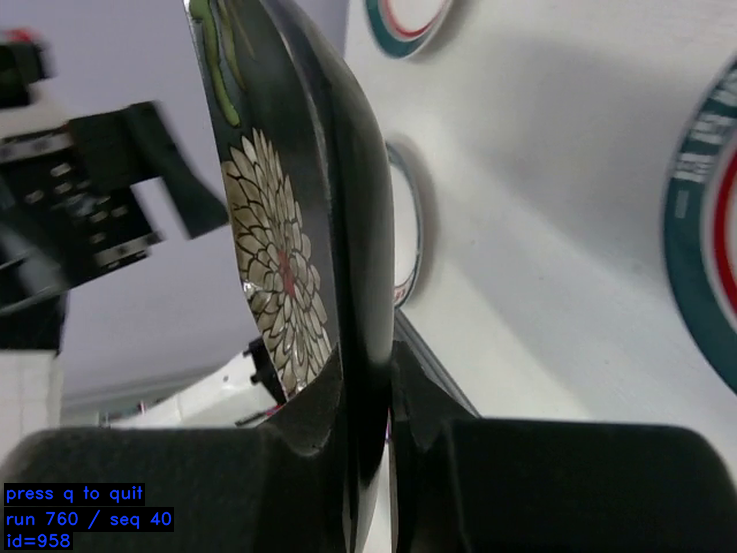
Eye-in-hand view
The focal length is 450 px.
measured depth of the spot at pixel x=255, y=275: 277 millimetres
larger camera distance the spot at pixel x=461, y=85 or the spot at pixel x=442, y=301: the spot at pixel x=442, y=301
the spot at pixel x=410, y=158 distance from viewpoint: 484 millimetres
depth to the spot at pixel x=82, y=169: 293 millimetres
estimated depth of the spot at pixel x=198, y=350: 852 millimetres
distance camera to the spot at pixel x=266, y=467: 40 millimetres
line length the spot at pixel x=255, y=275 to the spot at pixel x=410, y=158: 268 millimetres
